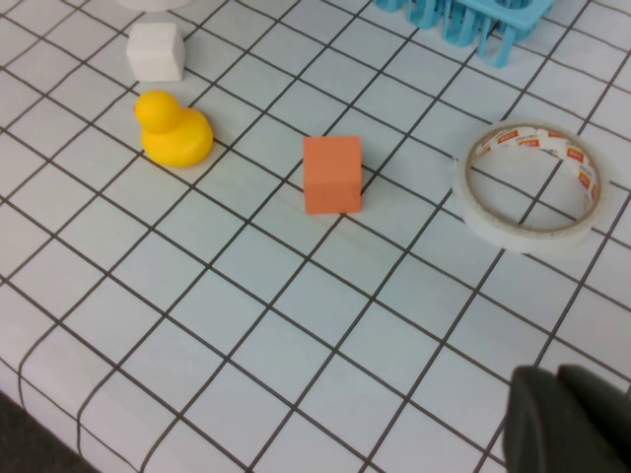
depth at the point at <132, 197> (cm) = 40.6
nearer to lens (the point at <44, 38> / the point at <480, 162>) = point at <480, 162>
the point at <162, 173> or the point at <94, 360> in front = point at <94, 360>
